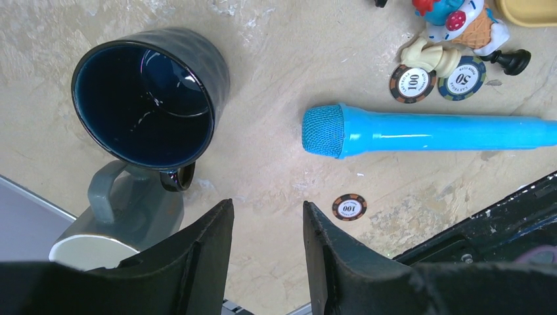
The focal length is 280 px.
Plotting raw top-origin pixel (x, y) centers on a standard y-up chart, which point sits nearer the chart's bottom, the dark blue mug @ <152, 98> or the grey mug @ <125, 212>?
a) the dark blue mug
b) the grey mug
a
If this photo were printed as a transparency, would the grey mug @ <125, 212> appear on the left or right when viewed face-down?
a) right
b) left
a
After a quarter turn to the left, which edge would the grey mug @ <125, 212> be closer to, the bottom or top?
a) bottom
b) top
a
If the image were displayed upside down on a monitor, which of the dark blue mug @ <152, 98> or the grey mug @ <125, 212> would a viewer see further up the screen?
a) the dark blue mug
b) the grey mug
b
